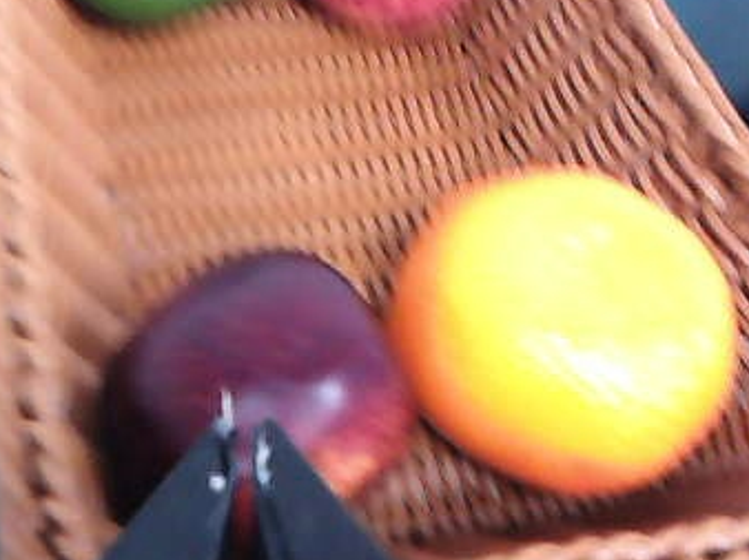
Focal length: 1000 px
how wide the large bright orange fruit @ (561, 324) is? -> About 76 mm.
